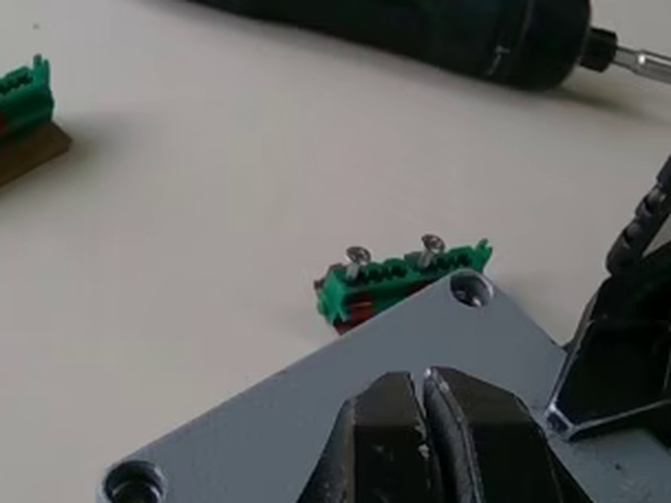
**Quick one: depth of point (486, 490)? (in centimetres) Return JSON.**
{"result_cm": 6.8}

**Which is nearer to the camera, would you say: point (65, 188) or point (261, 396)? Return JSON.**
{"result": "point (261, 396)"}

**Range to point (433, 159)? (in centimetres) Return JSON.**
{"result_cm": 28.5}

**What depth does the camera see point (396, 250) at? (in centimetres) Return JSON.**
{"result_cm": 25.2}

